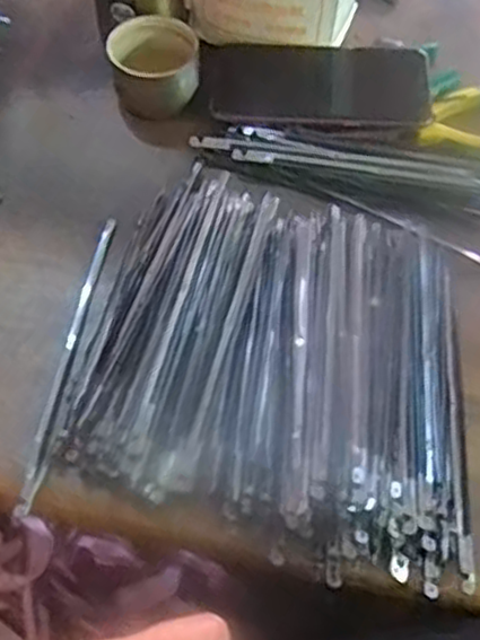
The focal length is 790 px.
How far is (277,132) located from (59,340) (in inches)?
8.28

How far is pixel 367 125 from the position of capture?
55.3cm

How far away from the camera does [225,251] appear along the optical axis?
484 millimetres

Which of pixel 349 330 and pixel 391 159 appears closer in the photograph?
pixel 349 330

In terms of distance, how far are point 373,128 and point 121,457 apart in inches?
11.52

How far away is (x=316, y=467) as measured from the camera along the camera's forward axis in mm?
404

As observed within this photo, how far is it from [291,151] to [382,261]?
0.350 feet

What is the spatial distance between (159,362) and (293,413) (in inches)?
3.15

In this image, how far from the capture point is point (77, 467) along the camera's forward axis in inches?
17.11

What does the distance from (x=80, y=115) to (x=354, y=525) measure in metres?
0.351

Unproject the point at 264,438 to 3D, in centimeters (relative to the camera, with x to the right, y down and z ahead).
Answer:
(1.3, 6.2, 42.1)

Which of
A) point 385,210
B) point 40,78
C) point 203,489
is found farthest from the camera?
point 40,78

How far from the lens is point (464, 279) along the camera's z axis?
1.629 ft

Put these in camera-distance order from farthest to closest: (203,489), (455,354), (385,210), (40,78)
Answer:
1. (40,78)
2. (385,210)
3. (455,354)
4. (203,489)

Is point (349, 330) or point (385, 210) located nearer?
point (349, 330)

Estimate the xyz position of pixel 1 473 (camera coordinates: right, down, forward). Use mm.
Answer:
(-129, 83, 436)

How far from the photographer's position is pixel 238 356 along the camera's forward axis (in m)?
0.450

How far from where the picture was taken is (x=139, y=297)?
47.9 centimetres

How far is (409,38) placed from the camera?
2.027ft

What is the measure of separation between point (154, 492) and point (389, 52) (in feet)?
1.273

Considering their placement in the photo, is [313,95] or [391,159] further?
[313,95]

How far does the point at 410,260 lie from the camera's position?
49.4 cm

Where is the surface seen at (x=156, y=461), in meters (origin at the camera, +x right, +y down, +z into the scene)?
(-0.044, 0.074, 0.422)
